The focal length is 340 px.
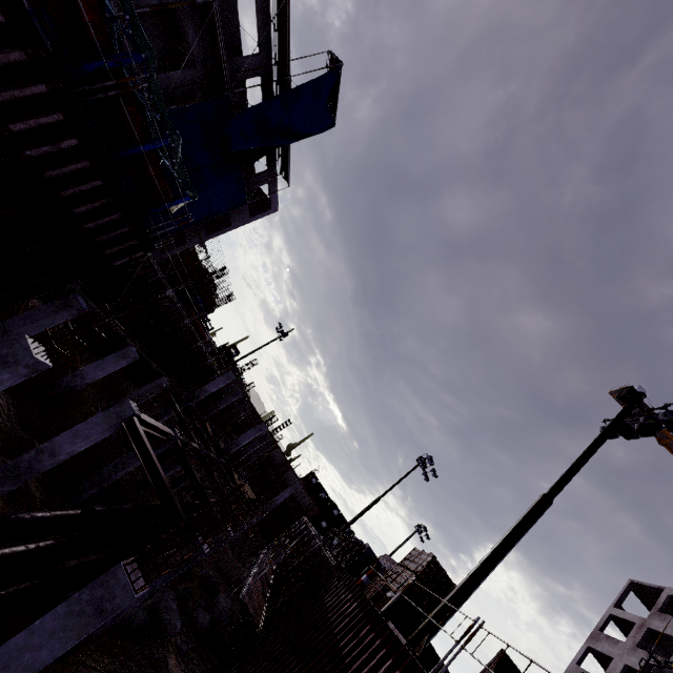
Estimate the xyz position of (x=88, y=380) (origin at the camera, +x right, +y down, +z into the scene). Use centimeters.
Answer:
(-1222, 215, 1661)

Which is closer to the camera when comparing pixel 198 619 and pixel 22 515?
pixel 22 515

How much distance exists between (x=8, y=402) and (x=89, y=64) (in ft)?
46.4

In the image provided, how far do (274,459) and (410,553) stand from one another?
44934 millimetres

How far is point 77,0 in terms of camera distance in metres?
6.00

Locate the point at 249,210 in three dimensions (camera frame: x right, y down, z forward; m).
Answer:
(-7.98, -11.55, 30.94)

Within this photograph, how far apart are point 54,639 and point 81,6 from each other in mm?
10277

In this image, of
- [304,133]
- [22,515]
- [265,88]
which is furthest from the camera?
[304,133]

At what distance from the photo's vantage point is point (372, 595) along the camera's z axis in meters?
12.3

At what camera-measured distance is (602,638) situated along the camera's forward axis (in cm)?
3206

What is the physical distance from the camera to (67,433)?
35.4 ft

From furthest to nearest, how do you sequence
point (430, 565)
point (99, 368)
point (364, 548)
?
point (364, 548) > point (99, 368) > point (430, 565)

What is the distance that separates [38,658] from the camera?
4984mm

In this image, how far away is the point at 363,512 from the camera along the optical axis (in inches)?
1117

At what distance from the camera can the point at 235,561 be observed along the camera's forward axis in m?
26.2

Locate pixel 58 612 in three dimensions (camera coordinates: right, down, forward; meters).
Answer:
(-4.32, 4.29, 5.23)

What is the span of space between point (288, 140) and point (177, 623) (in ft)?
87.3

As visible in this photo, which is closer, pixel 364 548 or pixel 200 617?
pixel 200 617

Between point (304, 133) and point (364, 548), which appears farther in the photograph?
point (304, 133)

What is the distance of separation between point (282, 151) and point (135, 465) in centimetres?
2314

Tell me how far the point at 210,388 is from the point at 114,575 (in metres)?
22.3

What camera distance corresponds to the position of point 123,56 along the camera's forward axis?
685 cm

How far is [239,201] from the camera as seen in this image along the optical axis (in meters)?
25.5
